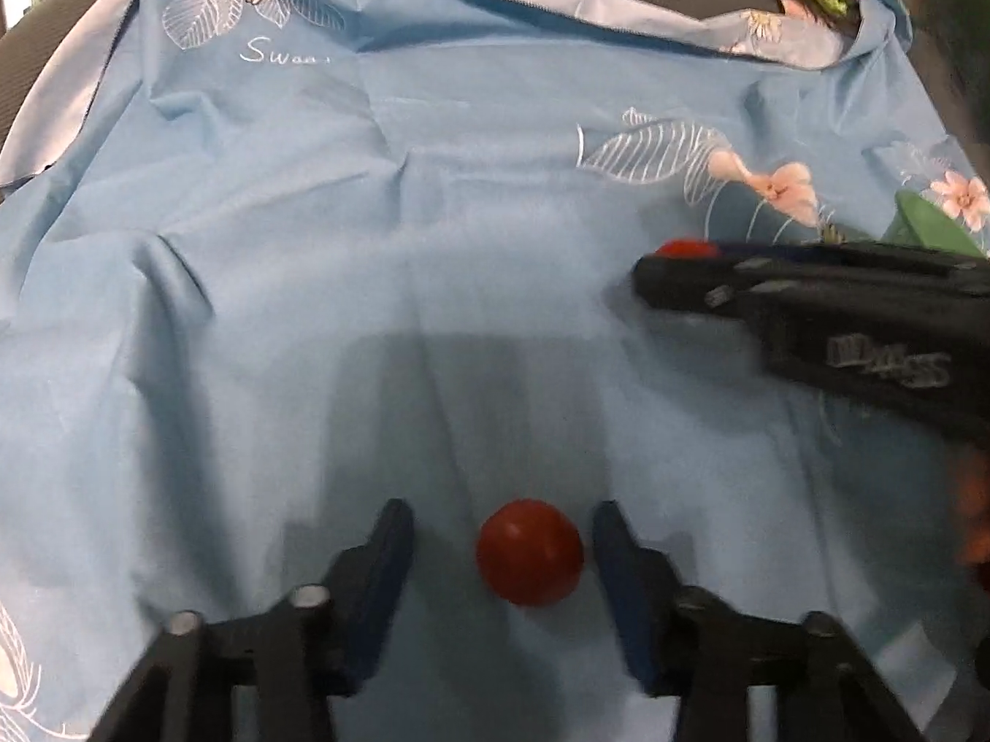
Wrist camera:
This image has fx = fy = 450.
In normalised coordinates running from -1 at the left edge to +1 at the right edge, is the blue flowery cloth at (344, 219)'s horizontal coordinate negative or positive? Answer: negative
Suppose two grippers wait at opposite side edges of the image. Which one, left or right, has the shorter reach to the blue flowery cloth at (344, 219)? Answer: left
